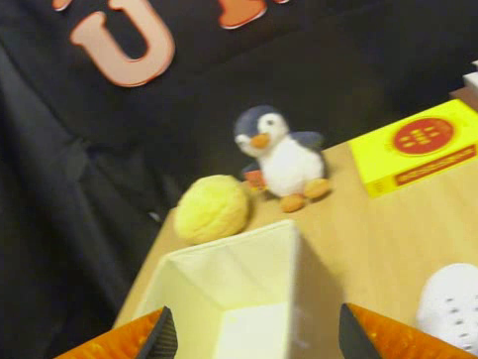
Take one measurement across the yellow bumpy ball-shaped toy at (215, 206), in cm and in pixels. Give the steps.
Actual span ~ 15.8 cm
Edge pixels: (175, 218), (247, 198)
Span in pixels = sqrt((247 - 175)**2 + (218 - 198)**2) = 75 px
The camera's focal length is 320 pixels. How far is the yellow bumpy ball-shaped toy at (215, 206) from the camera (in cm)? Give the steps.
Depth = focal length * actual span / span in pixels = 320 * 15.8 / 75 = 67.4 cm
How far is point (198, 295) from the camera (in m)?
0.430
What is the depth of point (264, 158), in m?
0.622
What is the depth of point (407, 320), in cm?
31.1
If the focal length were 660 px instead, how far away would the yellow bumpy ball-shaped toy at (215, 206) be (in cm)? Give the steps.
Depth = focal length * actual span / span in pixels = 660 * 15.8 / 75 = 139.0 cm
